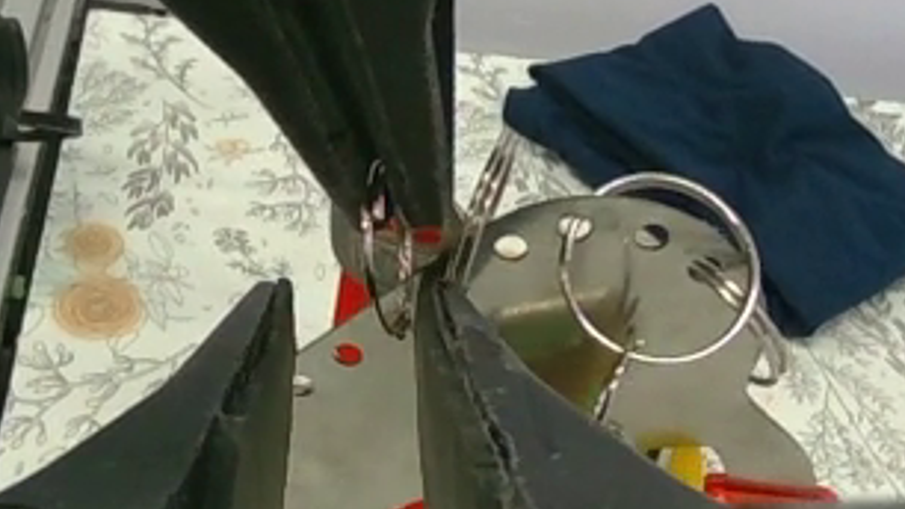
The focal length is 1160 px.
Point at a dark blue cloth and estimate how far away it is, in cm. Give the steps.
Pixel: (711, 105)
Edge pixels: (604, 53), (899, 276)
Size in pixels = sqrt((899 - 604)^2 + (276 - 53)^2) = 370 px
Actual size ≈ 20.9 cm
Depth = focal length * actual size / size in pixels = 1160 * 20.9 / 370 = 65.5 cm
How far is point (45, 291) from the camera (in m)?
0.51
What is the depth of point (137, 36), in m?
0.68
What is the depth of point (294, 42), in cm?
12.3
